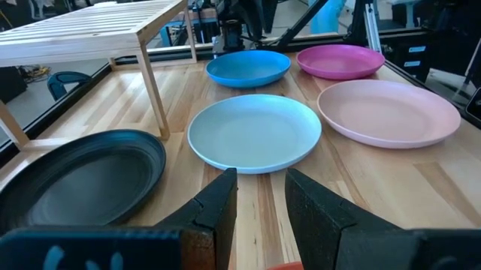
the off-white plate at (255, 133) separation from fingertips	280 mm
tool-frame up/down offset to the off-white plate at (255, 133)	down by 71 mm
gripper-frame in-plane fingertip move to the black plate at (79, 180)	left by 232 mm, down by 112 mm
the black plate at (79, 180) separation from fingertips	320 mm
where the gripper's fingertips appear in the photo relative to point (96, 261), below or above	above
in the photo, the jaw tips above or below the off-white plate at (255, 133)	below
